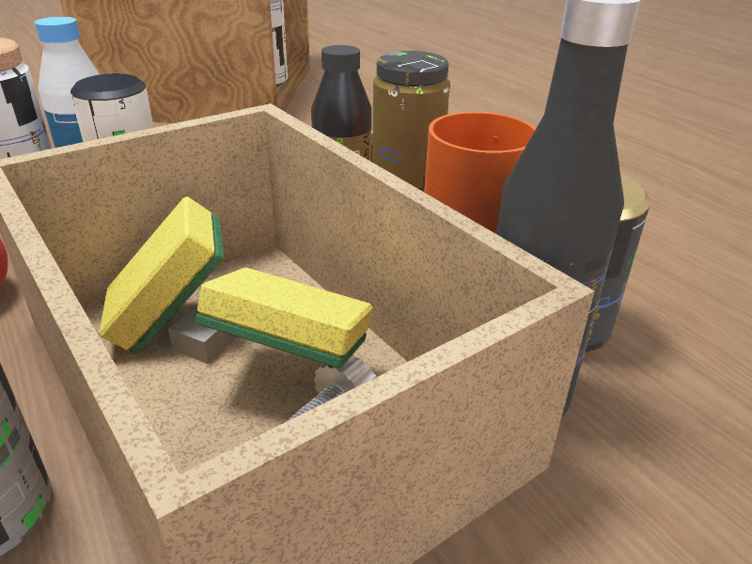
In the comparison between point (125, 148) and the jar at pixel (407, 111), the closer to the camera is point (125, 148).
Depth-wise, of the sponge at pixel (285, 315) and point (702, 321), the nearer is the sponge at pixel (285, 315).
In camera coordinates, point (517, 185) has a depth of 310 mm.
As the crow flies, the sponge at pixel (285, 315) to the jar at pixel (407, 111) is 306 mm.
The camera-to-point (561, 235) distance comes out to 302 mm.
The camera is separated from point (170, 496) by 189 mm.
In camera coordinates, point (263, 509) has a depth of 212 mm.
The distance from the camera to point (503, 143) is 502 mm.
